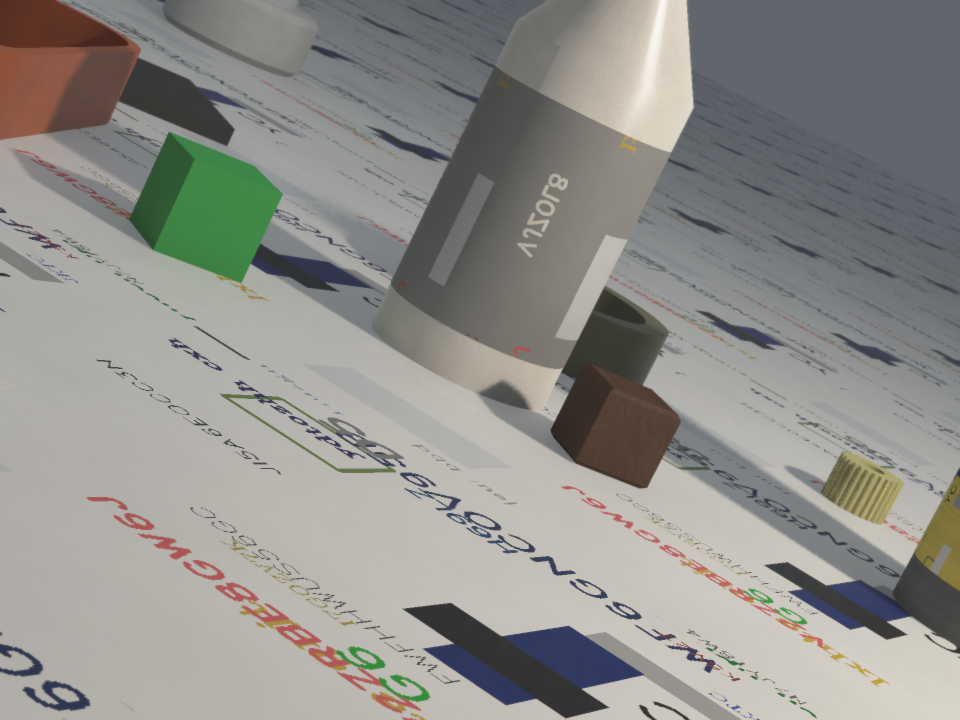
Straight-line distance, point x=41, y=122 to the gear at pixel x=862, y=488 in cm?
31.5 cm.
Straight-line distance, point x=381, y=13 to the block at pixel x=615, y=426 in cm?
155.7 cm.
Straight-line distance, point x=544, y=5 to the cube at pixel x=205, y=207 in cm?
12.4 cm.
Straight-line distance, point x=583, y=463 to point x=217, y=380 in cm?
14.4 cm.
